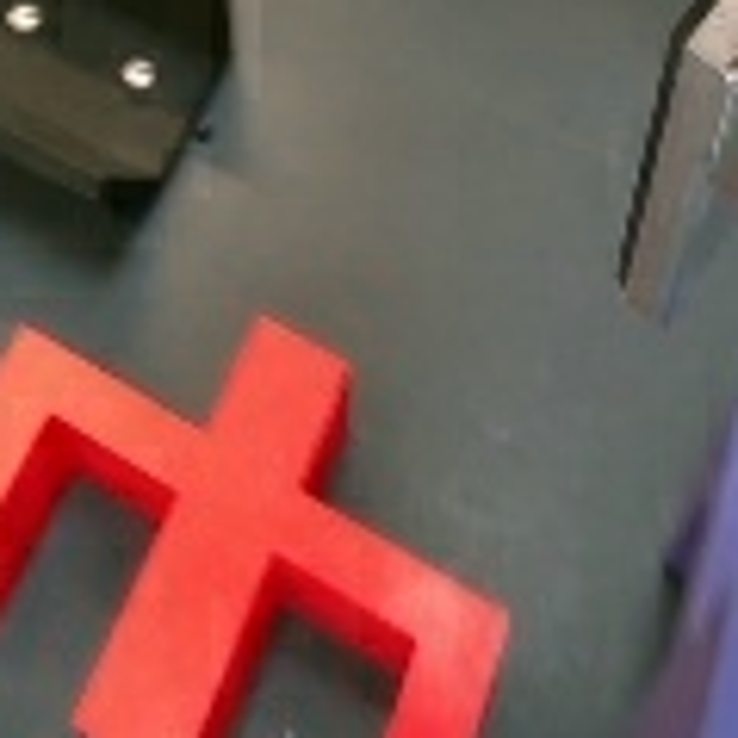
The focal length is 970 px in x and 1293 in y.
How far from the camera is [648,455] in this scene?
0.31 meters

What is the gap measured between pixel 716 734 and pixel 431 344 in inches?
6.37

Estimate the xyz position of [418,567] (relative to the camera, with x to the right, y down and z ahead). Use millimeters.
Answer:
(14, 40, 268)

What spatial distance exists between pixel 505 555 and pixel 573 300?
0.245ft

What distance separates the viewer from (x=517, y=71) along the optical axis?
14.63 inches

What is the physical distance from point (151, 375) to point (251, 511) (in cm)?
6.9

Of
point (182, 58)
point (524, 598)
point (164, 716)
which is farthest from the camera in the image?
point (182, 58)

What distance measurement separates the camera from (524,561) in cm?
30.1

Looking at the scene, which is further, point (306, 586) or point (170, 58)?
point (170, 58)

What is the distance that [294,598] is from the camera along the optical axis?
0.29m

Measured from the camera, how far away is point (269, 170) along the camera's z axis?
352mm

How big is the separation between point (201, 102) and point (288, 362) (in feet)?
0.35

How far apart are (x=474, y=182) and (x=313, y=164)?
0.06m

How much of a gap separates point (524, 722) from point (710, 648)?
0.10 metres

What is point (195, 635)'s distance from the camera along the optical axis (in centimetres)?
26.0

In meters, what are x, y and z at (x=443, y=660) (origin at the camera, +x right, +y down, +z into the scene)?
(0.020, 0.057, 0.259)

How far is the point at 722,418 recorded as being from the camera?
12.54 inches

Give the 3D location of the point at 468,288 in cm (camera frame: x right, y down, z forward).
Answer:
(3.5, -2.1, 33.5)

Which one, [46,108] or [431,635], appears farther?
[46,108]

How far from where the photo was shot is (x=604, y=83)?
370 millimetres

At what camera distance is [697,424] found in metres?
0.32

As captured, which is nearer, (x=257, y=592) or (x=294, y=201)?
(x=257, y=592)

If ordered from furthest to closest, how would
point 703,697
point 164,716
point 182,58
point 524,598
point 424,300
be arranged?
point 182,58 > point 424,300 > point 524,598 > point 164,716 > point 703,697
